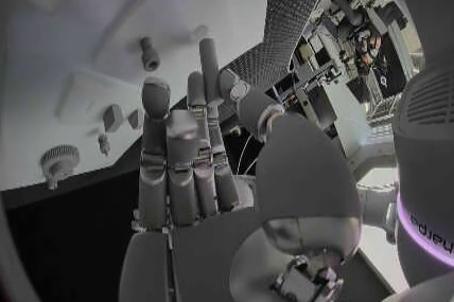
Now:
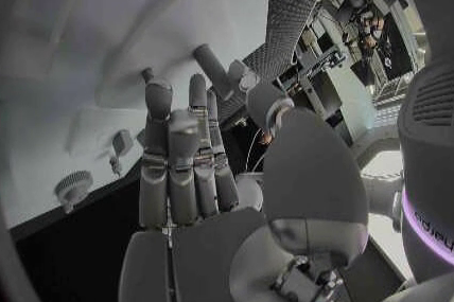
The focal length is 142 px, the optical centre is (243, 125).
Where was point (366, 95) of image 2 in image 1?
[361, 113]
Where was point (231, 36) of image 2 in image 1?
[230, 26]
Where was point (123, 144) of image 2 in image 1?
[113, 120]
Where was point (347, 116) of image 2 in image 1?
[341, 131]
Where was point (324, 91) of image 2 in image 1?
[319, 105]
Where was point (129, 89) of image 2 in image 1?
[126, 57]
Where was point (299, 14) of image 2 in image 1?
[297, 17]
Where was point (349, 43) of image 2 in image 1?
[346, 60]
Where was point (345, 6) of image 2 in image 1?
[343, 24]
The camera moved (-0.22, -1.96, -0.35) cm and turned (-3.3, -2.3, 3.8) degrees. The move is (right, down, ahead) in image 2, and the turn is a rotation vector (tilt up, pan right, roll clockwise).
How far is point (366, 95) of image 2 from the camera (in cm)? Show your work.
Match in image 1: (361, 113)
Lens distortion: too large to triangulate
Depth by eye ≈ 273.6 cm
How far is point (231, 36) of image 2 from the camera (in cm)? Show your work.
Match in image 1: (230, 26)
Lens distortion: too large to triangulate
Depth by eye ≈ 14.7 cm
